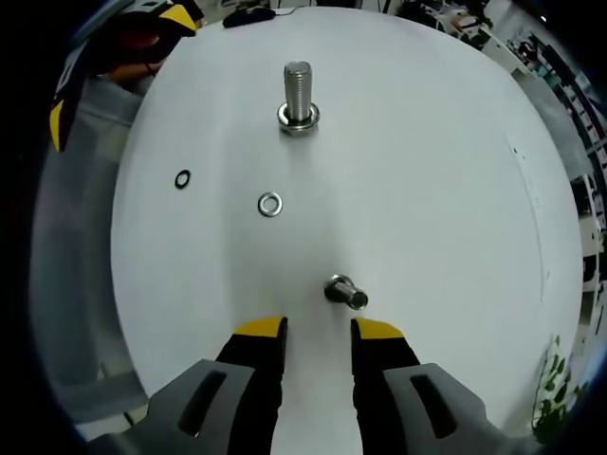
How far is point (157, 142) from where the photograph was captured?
0.525 ft

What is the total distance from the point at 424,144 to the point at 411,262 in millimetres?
118

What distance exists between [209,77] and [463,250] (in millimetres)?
351

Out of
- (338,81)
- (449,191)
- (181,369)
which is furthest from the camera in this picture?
(338,81)

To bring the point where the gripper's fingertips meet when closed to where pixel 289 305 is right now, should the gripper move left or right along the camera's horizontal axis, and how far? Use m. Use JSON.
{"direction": "left", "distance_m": 0.019}

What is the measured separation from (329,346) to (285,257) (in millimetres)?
73

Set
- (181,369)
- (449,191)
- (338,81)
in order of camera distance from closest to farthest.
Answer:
(181,369) < (449,191) < (338,81)

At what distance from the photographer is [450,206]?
15.3cm

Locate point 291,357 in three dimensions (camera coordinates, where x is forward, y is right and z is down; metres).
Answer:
(0.127, -0.014, 0.093)

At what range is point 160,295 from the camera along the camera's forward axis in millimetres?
132

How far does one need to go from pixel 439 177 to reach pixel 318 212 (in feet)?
0.402

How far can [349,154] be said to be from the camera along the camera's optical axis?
158mm

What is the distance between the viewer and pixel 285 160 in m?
0.156

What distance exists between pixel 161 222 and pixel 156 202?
0.88 inches

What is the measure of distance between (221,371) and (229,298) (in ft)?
0.268

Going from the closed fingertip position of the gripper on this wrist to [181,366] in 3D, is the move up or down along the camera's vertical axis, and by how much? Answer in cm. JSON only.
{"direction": "down", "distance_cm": 5.7}

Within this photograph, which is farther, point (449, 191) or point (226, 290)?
point (449, 191)

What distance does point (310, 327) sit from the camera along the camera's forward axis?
0.132 metres

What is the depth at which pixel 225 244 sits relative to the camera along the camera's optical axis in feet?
0.465

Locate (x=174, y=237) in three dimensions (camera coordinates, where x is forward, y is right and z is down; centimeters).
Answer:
(14.2, -11.4, 0.5)

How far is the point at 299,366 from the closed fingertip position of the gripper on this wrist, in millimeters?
41

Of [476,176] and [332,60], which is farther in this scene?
[332,60]

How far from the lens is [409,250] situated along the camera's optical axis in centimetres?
14.4

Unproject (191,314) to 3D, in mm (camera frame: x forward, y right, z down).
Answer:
(131, -95, 66)

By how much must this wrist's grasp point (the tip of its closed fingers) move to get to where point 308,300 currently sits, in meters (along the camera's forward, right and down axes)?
(0.011, -0.006, -0.014)

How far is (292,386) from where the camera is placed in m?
0.122

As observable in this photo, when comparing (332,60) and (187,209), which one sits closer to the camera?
(187,209)
